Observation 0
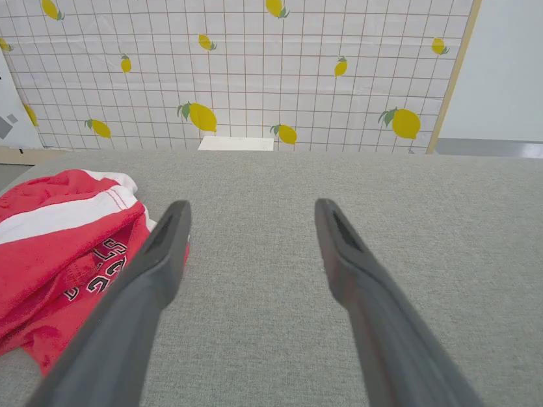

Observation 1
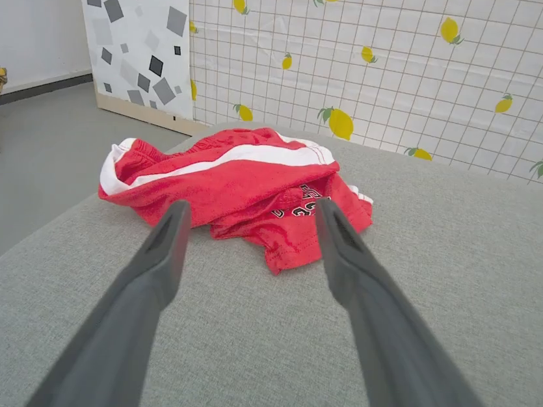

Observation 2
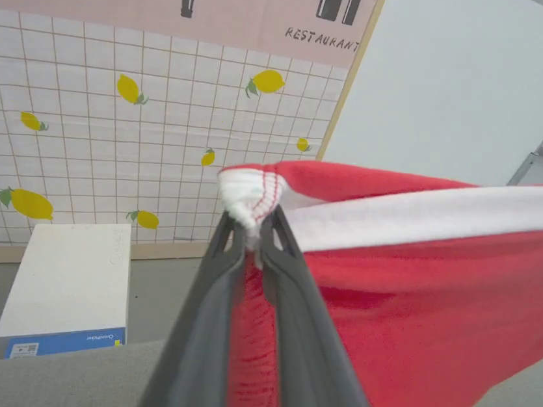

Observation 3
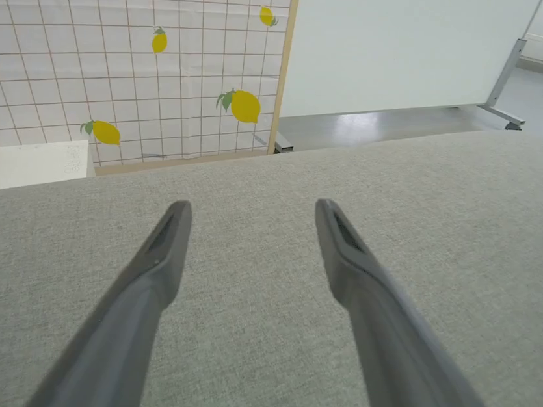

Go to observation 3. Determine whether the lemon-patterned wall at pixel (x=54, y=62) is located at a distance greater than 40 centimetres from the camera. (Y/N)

Y

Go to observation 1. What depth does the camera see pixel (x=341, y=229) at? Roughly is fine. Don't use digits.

Ten centimetres

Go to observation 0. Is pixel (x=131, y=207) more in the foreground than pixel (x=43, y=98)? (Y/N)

Y

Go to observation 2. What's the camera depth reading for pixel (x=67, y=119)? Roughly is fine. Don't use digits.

Fifty-seven centimetres

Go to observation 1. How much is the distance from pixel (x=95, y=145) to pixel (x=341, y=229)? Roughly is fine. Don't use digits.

One hundred thirty centimetres

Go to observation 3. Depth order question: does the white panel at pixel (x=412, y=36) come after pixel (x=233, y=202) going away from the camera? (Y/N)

Y

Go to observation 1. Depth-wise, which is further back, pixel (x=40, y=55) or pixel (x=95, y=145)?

Pixel (x=40, y=55)

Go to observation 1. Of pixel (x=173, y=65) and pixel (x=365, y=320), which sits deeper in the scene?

Pixel (x=173, y=65)

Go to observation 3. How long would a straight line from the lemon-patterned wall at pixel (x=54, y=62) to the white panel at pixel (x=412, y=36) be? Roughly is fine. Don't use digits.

One hundred six centimetres

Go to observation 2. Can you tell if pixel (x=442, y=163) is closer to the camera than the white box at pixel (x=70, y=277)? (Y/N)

N

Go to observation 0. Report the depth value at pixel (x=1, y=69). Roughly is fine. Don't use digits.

Eighty-two centimetres

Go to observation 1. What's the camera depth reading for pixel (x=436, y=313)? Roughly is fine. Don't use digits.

Twenty-five centimetres

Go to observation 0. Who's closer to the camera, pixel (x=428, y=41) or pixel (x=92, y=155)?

Pixel (x=92, y=155)

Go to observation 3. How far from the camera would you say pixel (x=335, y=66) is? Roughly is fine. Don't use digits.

One hundred two centimetres

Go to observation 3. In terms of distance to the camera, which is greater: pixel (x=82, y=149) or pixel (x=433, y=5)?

Pixel (x=433, y=5)

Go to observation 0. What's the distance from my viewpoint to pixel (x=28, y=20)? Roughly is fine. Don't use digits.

Seventy-four centimetres

